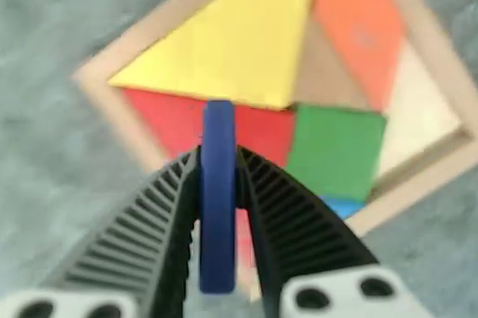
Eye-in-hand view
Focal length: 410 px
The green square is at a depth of 14.5 cm.
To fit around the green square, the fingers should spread 3.0 cm.
